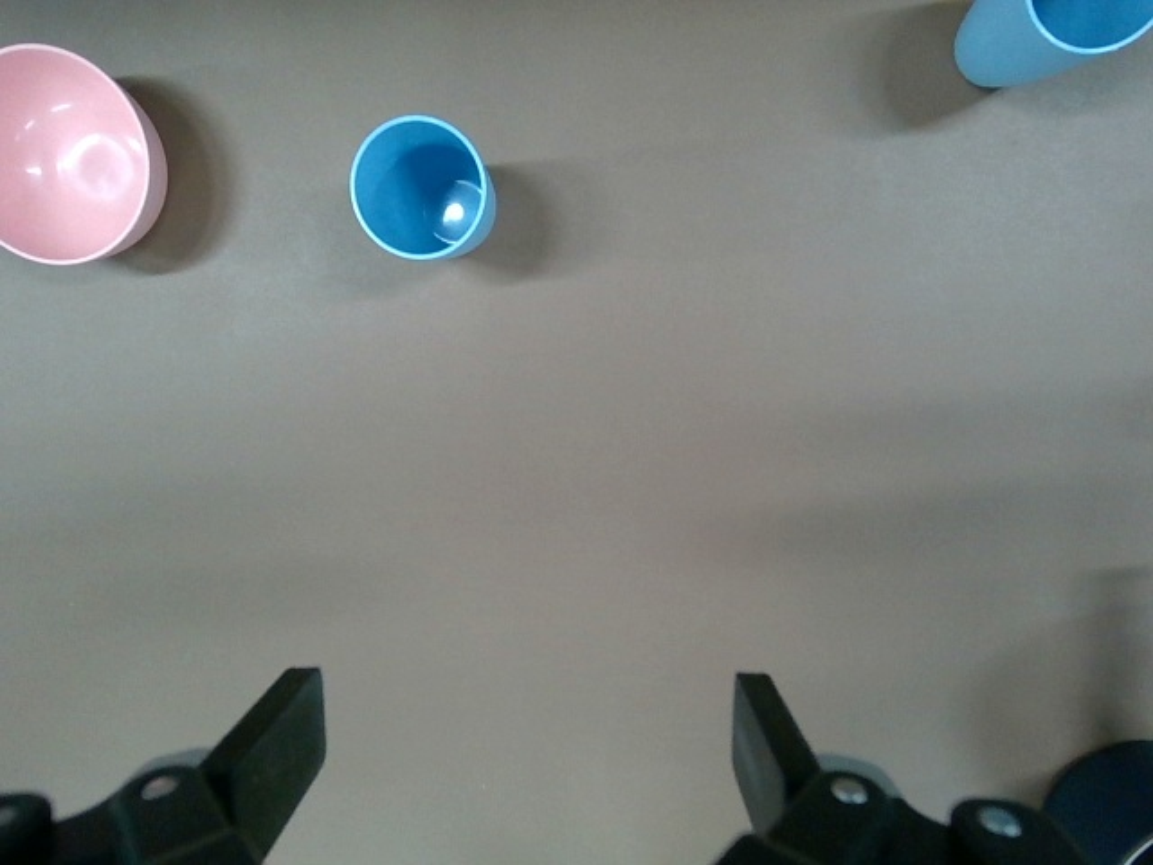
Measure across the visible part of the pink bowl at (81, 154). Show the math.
Real size ~ 13.0 cm
Edge pixels: (83, 58), (83, 260)
Size in pixels = 260 - 58 = 202 px
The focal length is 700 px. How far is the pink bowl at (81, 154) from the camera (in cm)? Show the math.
Distance = focal length * real size / size in pixels = 700 * 13.0 / 202 = 45.0 cm
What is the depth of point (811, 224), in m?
0.490
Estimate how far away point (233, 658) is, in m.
0.579
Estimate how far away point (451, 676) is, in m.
0.574
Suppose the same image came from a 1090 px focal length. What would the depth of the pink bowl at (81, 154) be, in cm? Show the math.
Distance = focal length * real size / size in pixels = 1090 * 13.0 / 202 = 70.1 cm
